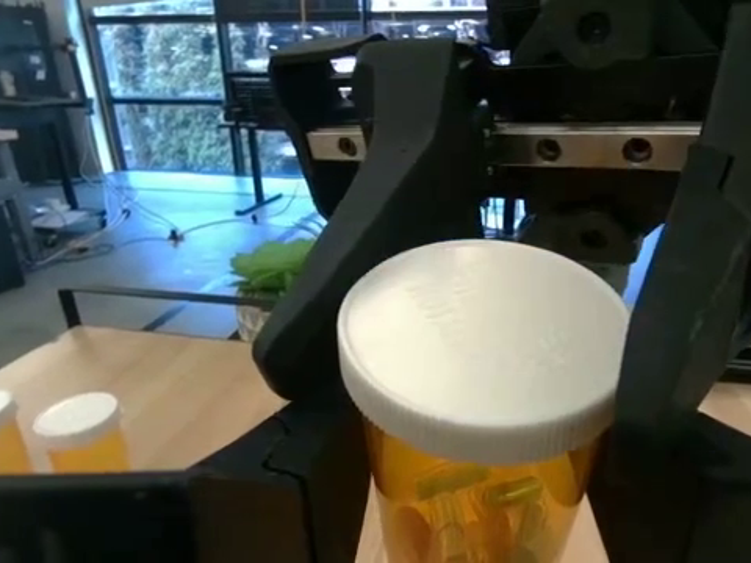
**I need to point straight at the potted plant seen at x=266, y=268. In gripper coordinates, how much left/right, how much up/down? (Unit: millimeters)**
To line the gripper up with the potted plant seen at x=266, y=268 in its own frame, it should move 156 mm to the left and 92 mm down.

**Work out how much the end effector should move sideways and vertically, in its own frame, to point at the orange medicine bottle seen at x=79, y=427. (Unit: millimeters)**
It's 131 mm to the left and 53 mm down in the gripper's frame.

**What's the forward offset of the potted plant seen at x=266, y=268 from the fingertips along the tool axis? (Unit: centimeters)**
Around 35.9 cm to go.

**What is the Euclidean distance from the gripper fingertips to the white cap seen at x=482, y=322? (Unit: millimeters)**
Looks like 35 mm.

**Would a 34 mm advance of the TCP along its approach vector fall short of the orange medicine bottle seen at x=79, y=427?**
Yes.

